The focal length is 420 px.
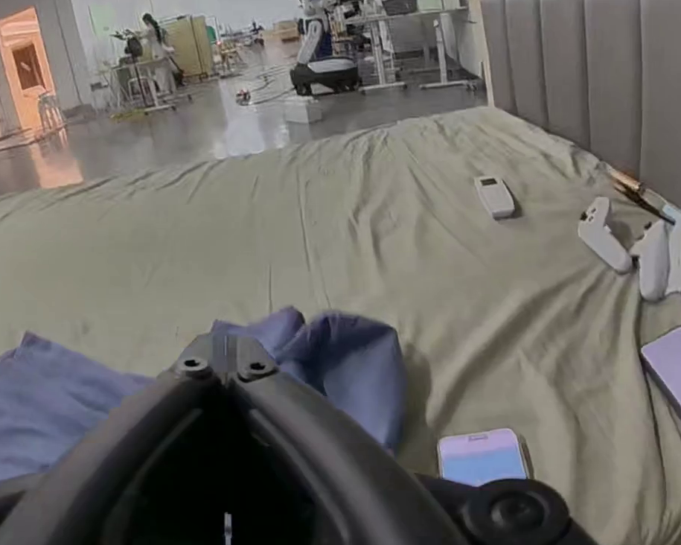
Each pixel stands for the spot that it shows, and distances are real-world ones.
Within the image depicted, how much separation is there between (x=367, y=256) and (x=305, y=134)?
250.2 cm

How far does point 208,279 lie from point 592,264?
0.563 metres

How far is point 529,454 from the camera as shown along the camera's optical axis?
349 millimetres

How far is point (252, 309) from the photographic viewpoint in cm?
57.2

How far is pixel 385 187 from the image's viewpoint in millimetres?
842

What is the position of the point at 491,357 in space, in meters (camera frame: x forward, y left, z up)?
(0.452, -0.165, -0.096)

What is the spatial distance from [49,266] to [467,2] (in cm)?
366.4

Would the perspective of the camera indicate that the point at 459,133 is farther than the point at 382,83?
No

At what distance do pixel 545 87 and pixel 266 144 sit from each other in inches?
91.11

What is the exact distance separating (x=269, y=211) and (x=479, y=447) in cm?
60.6

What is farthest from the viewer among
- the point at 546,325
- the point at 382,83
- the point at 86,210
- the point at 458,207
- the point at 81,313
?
the point at 382,83

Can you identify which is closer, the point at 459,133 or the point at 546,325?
the point at 546,325

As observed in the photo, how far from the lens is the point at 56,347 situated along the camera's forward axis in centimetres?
48.4

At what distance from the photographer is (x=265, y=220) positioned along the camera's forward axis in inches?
31.02

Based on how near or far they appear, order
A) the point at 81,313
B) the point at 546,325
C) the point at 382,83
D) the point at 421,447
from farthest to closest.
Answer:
the point at 382,83, the point at 81,313, the point at 546,325, the point at 421,447

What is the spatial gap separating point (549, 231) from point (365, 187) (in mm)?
381

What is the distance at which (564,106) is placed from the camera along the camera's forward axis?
80.9 centimetres

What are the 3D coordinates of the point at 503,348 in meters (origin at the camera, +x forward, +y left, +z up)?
(0.458, -0.181, -0.089)

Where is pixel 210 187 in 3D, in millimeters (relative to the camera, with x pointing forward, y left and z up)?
(974, 312, 202)

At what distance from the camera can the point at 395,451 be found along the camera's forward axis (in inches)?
14.81

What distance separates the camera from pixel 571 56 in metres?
0.721

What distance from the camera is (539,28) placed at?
788 millimetres

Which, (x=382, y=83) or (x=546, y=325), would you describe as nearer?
(x=546, y=325)
